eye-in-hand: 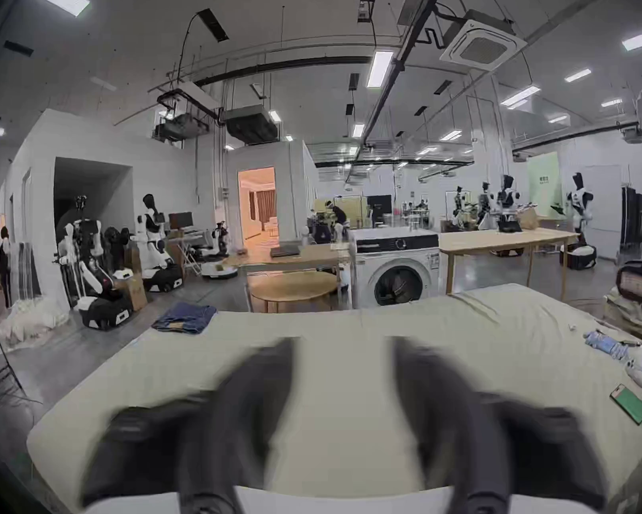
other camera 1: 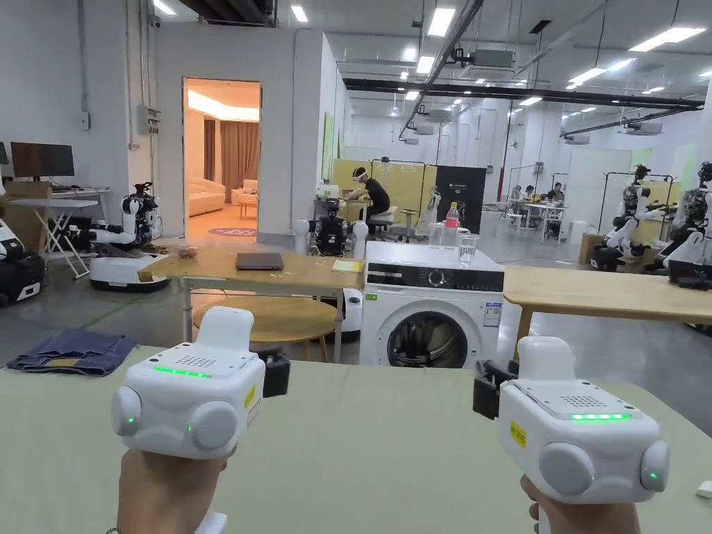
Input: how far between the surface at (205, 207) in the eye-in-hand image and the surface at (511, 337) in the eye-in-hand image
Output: 614 centimetres
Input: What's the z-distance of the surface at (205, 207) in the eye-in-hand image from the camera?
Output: 528 centimetres
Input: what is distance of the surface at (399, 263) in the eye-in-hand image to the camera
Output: 141 centimetres
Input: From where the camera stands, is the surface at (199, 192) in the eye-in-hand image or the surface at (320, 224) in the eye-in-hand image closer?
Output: the surface at (320, 224) in the eye-in-hand image
